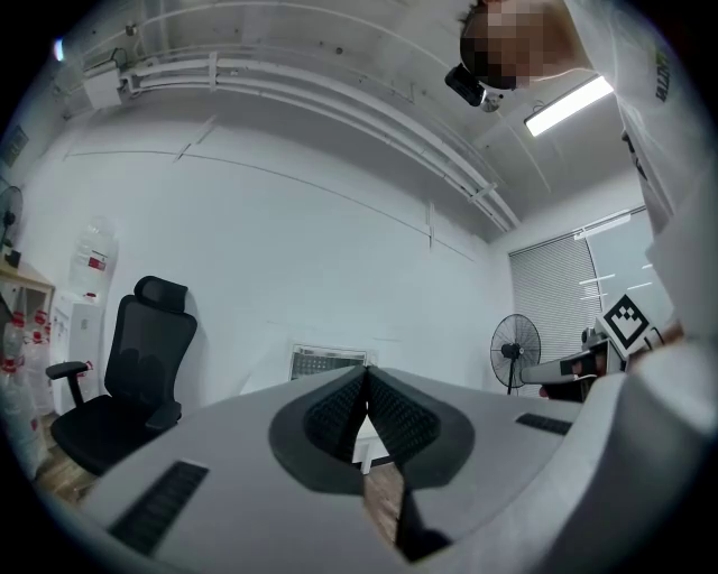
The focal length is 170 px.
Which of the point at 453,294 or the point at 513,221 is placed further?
the point at 513,221

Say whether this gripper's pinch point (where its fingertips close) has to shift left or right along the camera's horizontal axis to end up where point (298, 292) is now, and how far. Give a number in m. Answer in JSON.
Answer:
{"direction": "left", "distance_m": 0.401}

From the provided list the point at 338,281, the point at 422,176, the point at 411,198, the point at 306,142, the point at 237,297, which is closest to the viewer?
the point at 237,297

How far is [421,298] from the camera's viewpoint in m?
1.442

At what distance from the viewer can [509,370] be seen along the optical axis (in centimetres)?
133.5

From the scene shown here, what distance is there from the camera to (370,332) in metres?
1.185

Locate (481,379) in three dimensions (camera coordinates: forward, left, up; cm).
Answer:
(160.8, -143.9, -111.7)

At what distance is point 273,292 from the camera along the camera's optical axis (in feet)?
3.193

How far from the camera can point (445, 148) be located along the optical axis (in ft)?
4.014

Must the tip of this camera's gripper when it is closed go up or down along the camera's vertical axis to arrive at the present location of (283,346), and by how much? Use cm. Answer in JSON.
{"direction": "down", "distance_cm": 31.6}

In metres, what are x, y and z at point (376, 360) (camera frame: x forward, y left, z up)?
(0.758, -0.074, -0.353)

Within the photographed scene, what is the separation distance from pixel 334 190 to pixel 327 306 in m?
0.972

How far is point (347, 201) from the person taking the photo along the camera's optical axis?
4.378 ft

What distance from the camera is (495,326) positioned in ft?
6.320

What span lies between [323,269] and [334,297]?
0.679ft

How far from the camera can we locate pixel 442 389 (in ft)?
0.240

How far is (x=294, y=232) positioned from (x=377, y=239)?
0.660 m

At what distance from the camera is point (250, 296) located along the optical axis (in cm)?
91.3

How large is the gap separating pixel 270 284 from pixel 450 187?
2.720 m

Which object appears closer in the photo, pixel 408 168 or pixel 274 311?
pixel 274 311

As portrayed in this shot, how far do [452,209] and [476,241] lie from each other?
23.22 inches

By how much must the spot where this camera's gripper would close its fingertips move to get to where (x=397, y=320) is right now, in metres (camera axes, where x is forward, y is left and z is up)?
(1.187, -0.282, -0.216)

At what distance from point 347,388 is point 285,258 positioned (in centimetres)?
109.9

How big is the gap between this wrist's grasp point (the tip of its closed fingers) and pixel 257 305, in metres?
1.027

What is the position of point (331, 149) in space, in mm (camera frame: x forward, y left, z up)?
(1407, 291, 1361)

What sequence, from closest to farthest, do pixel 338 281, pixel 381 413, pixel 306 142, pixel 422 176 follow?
pixel 381 413 < pixel 338 281 < pixel 306 142 < pixel 422 176

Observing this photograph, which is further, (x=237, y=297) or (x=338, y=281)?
(x=338, y=281)
